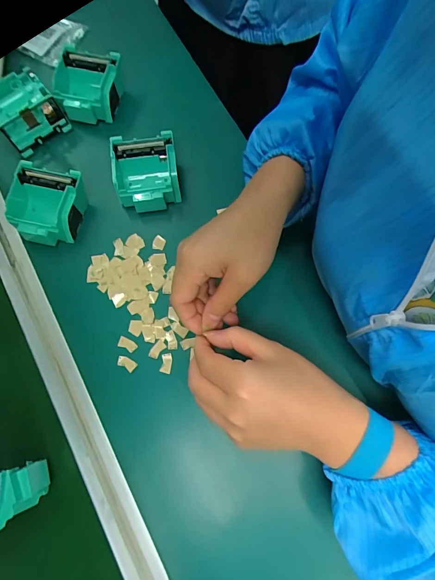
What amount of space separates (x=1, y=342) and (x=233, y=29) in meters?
0.482

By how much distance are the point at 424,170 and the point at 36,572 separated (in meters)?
0.480

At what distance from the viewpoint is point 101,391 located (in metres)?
0.372

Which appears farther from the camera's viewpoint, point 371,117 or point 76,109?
point 76,109

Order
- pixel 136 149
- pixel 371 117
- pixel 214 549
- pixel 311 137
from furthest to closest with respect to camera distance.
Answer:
pixel 136 149
pixel 214 549
pixel 311 137
pixel 371 117

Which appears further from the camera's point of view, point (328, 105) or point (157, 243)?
point (157, 243)

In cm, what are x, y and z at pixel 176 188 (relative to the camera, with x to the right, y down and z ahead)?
(-4.7, -11.5, 40.3)

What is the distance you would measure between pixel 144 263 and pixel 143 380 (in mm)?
129

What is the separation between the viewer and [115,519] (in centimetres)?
34.3

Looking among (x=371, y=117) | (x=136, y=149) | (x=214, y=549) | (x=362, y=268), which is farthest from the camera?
(x=136, y=149)

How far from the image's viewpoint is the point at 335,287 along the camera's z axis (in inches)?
12.15

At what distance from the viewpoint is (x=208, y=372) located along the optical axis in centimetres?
27.0

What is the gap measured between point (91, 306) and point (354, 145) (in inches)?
11.84

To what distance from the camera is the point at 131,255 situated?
1.329 feet

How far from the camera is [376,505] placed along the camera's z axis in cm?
26.6

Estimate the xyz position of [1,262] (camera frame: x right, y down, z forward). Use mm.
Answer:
(-250, -31, 410)

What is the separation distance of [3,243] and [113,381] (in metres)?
0.210

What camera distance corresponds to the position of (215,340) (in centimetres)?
29.8

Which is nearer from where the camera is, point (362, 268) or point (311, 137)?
point (362, 268)

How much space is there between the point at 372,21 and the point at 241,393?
0.259 metres

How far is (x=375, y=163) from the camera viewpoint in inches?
9.45

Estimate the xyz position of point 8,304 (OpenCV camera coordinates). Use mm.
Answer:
(-236, 16, 400)

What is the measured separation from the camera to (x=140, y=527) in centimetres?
34.5
